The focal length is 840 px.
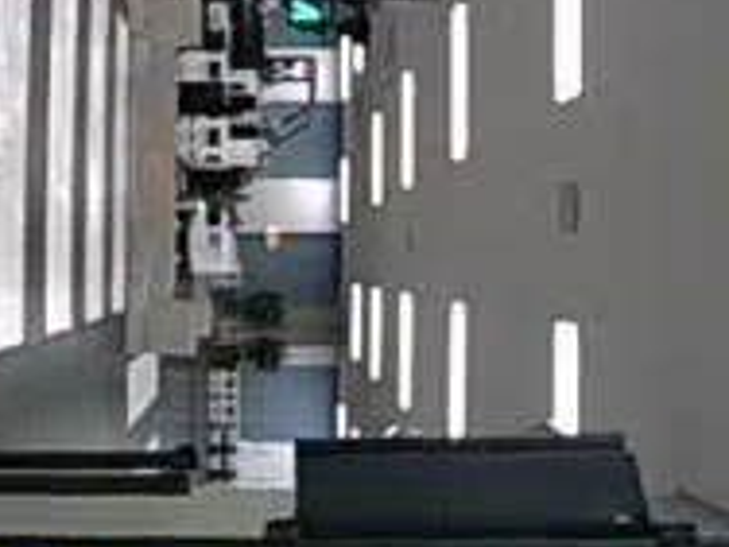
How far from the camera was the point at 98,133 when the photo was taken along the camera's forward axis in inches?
200.05

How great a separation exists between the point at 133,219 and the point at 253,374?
607.2cm

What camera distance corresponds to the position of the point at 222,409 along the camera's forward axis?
39.699ft

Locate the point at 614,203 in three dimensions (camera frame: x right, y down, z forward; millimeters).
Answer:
(1082, -312, 3867)

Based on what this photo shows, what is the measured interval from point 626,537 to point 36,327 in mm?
2829

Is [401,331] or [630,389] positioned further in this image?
[401,331]

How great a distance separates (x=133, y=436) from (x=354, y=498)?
4.989m

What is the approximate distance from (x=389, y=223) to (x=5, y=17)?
6.811m

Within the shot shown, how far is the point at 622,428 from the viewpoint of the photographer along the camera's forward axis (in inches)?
149.84

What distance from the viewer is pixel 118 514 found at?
2431mm

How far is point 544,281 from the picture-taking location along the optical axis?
15.588ft

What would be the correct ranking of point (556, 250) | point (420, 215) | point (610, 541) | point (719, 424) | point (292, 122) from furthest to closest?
point (292, 122)
point (420, 215)
point (556, 250)
point (719, 424)
point (610, 541)

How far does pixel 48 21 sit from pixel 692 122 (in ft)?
9.469

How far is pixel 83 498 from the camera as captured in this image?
246.2 centimetres

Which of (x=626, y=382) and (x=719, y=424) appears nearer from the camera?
(x=719, y=424)

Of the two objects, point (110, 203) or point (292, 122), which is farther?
point (292, 122)

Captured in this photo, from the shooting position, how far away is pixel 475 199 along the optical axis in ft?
20.202

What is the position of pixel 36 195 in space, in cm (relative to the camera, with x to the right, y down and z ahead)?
(-150.8, -35.6, 368.8)

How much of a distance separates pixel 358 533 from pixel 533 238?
11.377 ft

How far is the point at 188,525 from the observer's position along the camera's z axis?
95.14 inches

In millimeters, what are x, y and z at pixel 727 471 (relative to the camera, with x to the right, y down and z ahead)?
(1197, 662, 3008)

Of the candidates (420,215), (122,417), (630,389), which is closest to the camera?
(630,389)

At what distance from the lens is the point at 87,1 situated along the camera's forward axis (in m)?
4.751
